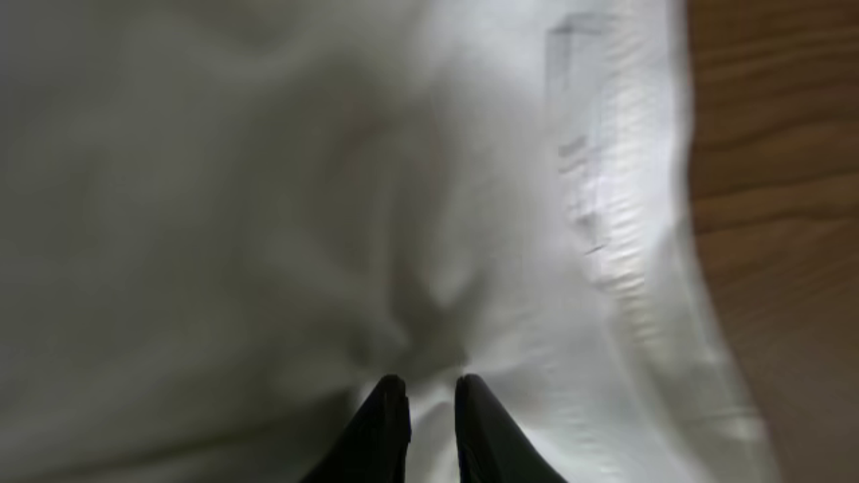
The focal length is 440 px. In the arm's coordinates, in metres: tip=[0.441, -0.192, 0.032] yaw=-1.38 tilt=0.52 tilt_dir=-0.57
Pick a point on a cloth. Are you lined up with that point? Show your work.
Cloth: pixel (341, 192)
Where the gripper would land: (382, 341)
Error right in the picture ≈ -0.012 m
Error up in the picture ≈ 0.045 m
Picture right, in the arm's axes = (cos(yaw), sin(yaw)) = (cos(-1.38), sin(-1.38)) = (0.190, -0.982)
Picture up, in the arm's axes = (-sin(yaw), cos(yaw)) = (0.982, 0.190)
Move = error right · picture right + error up · picture up = -0.012 · (0.190, -0.982) + 0.045 · (0.982, 0.190) = (0.042, 0.020) m
Target = tip + move = (0.441, -0.192) + (0.042, 0.020) = (0.483, -0.172) m
Length of the move = √(0.042² + 0.020²) = 0.047 m
Lined up (within 0.02 m)? 0.047 ≥ 0.02, so no
